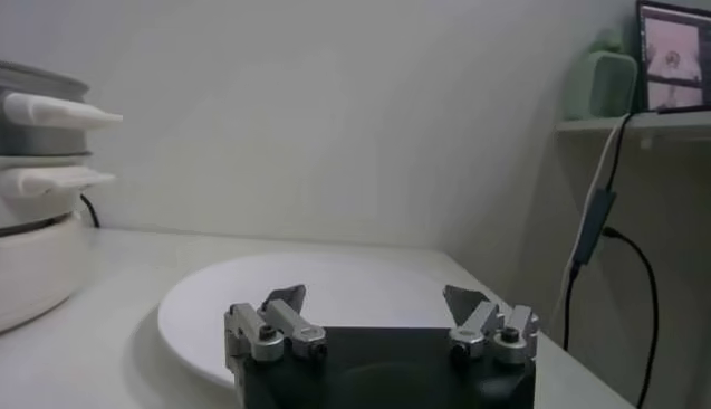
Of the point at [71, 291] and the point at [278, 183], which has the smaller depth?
the point at [71, 291]
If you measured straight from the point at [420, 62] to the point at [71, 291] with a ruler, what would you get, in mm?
625mm
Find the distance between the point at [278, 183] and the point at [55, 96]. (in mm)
379mm
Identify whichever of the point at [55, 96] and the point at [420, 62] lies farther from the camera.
the point at [420, 62]
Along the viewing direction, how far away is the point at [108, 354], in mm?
309mm
